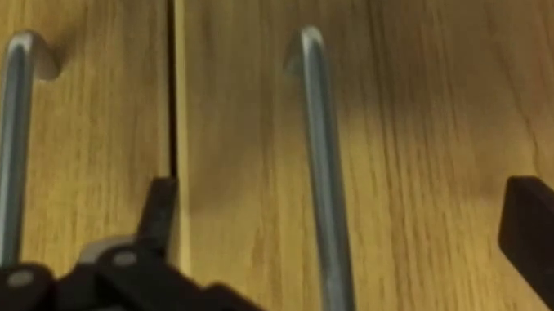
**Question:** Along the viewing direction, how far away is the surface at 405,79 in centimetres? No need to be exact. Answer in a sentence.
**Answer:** The camera's distance to the surface at 405,79 comes out to 19 cm.

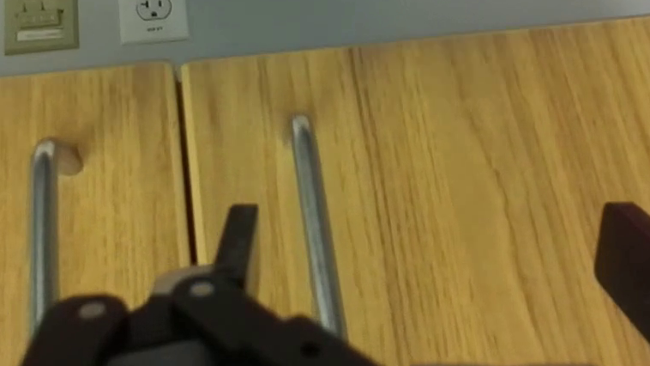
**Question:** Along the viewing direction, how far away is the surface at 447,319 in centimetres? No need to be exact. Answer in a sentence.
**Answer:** The camera's distance to the surface at 447,319 comes out to 21 cm.

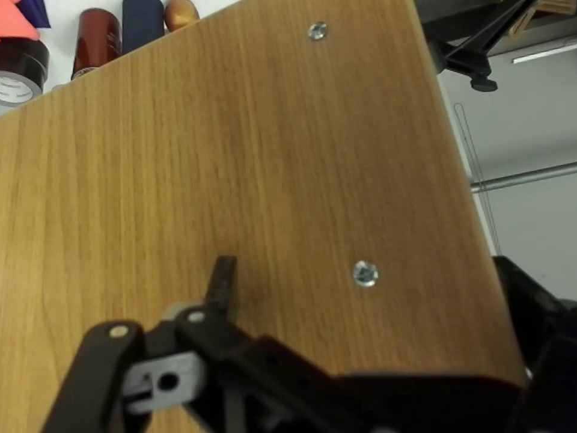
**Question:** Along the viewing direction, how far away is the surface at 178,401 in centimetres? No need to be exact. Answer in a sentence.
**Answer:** The camera's distance to the surface at 178,401 comes out to 11 cm.

